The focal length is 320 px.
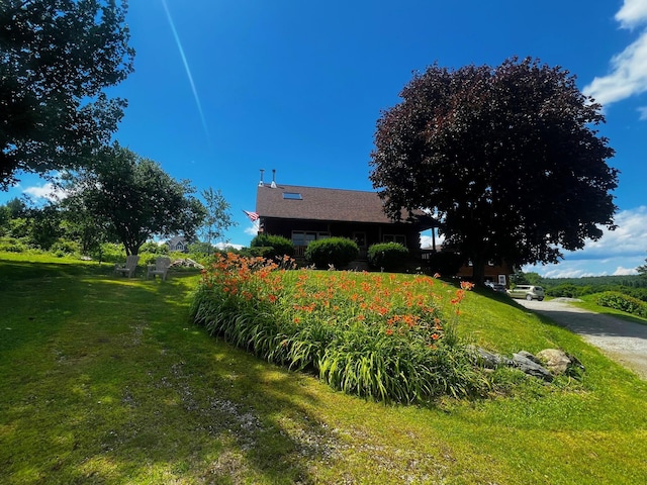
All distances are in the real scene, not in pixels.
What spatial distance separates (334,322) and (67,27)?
14.5m

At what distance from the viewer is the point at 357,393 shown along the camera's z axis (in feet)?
13.7

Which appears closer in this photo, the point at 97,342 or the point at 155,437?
the point at 155,437

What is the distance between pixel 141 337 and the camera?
5172 mm

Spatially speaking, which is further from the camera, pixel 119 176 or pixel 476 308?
pixel 119 176

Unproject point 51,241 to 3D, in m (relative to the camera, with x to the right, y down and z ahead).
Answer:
(-20.64, -0.04, 24.53)

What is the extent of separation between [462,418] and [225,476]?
2.78 m

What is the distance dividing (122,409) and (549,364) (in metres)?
6.55

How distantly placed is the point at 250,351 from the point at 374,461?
118 inches

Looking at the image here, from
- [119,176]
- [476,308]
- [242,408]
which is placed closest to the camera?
[242,408]

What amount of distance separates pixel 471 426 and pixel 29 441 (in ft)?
13.8

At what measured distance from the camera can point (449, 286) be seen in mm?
12836

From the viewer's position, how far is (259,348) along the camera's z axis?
5.21 meters

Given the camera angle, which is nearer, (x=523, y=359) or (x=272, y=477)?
(x=272, y=477)

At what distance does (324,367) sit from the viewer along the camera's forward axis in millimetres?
4512

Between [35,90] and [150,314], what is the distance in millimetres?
12131

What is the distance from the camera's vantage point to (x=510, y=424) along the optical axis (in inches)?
151

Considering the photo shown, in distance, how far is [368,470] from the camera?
8.91 ft

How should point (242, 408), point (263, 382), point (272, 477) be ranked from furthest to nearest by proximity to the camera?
1. point (263, 382)
2. point (242, 408)
3. point (272, 477)

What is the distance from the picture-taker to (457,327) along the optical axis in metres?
6.59

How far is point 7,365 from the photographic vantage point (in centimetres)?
386

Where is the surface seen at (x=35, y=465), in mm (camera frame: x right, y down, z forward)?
(-2123, 1646, 2391)

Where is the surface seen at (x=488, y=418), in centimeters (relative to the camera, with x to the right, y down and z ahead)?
(200, 214, 392)
